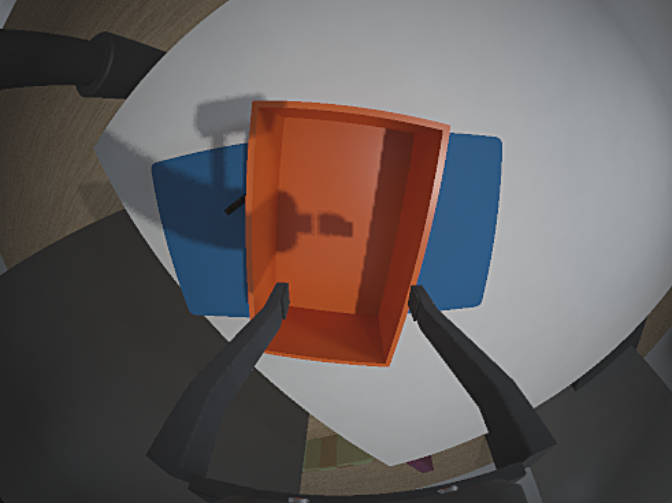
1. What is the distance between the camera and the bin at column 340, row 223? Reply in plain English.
Seen from the camera, the bin at column 340, row 223 lies at a depth of 0.253m.
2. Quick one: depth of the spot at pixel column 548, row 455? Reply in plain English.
The range from the camera to the spot at pixel column 548, row 455 is 0.680m.
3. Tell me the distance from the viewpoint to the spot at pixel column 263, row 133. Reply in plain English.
The spot at pixel column 263, row 133 is at a depth of 0.167m.
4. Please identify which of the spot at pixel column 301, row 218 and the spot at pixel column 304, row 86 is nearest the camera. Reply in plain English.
Of the spot at pixel column 301, row 218 and the spot at pixel column 304, row 86, the camera is closer to the spot at pixel column 304, row 86.
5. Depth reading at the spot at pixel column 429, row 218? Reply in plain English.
The spot at pixel column 429, row 218 lies at roughly 0.171m from the camera.
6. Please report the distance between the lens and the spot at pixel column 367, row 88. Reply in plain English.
In this image, the depth of the spot at pixel column 367, row 88 is roughly 0.204m.
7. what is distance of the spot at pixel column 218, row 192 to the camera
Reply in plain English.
The image puts the spot at pixel column 218, row 192 at a depth of 0.247m.
